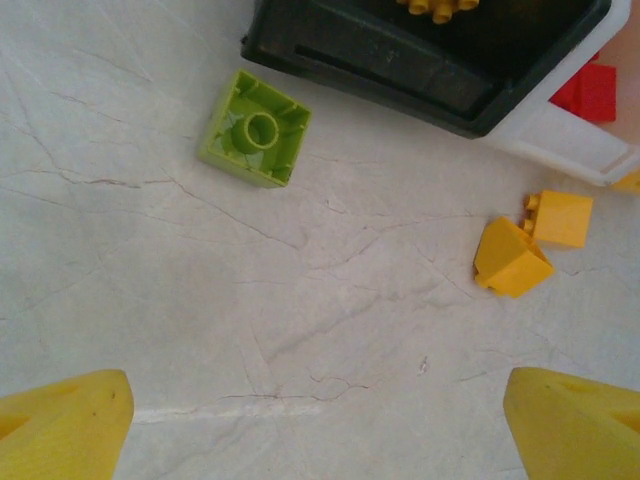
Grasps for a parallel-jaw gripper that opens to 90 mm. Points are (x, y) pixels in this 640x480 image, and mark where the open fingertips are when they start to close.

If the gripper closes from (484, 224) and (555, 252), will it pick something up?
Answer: Yes

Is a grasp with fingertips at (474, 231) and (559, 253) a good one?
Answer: Yes

